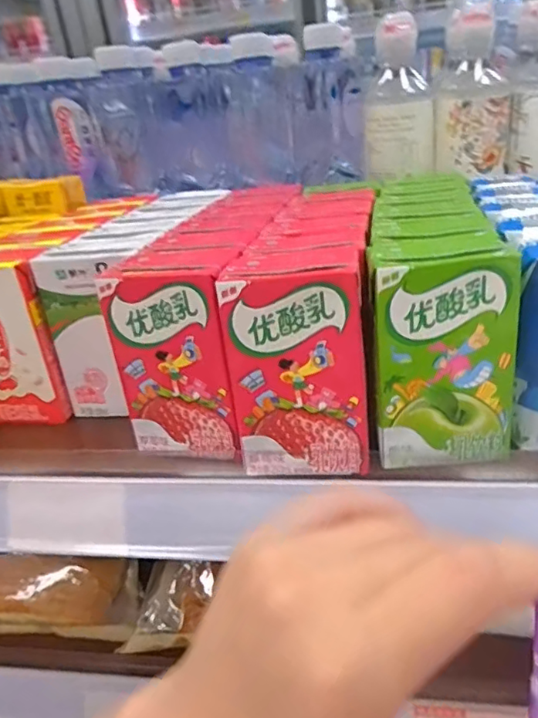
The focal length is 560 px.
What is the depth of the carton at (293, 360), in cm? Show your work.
Opposite edges: (287, 252), (296, 475)
Physical size ≈ 11.2 cm
Size in the image = sqrt((296 - 287)^2 + (475 - 252)^2) = 223 px
Distance from the camera = focal length * physical size / size in the image = 560 * 11.2 / 223 = 28.1 cm
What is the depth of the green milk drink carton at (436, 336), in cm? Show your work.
Opposite edges: (445, 236), (453, 464)
Physical size ≈ 11.4 cm
Size in the image = sqrt((453 - 445)^2 + (464 - 236)^2) = 228 px
Distance from the camera = focal length * physical size / size in the image = 560 * 11.4 / 228 = 28.0 cm
